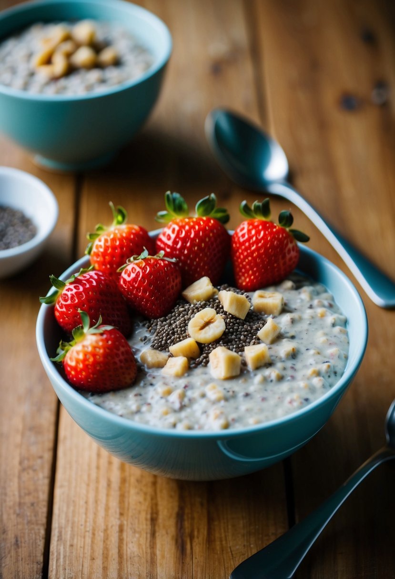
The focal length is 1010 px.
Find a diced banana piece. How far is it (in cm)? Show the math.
Position in the image: (206, 326)
Endpoints: (190, 335), (222, 317)
Span in the image = sqrt((222 - 190)**2 + (335 - 317)**2) = 37 px
True span ~ 1.4 cm
Distance = focal length * true span / span in the image = 1010 * 1.4 / 37 = 38.2 cm
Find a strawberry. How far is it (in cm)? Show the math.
Position in the image: (195, 237)
Endpoints: (176, 193), (214, 284)
Span in the image = sqrt((214 - 176)**2 + (284 - 193)**2) = 99 px
True span ~ 4.1 cm
Distance = focal length * true span / span in the image = 1010 * 4.1 / 99 = 41.8 cm
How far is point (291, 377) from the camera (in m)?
0.383
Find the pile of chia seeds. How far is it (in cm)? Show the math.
Position in the image: (228, 339)
Endpoints: (147, 329), (264, 324)
Span in the image = sqrt((264 - 147)**2 + (329 - 324)**2) = 117 px
True span ~ 4.7 cm
Distance = focal length * true span / span in the image = 1010 * 4.7 / 117 = 40.6 cm
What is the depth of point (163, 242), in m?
0.426
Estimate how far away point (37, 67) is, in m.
0.551
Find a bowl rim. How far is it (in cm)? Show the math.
Position in the image: (205, 433)
Endpoints: (52, 384), (360, 361)
Span in the image = sqrt((360 - 52)**2 + (384 - 361)**2) = 309 px
True span ~ 11.2 cm
Distance = focal length * true span / span in the image = 1010 * 11.2 / 309 = 36.6 cm
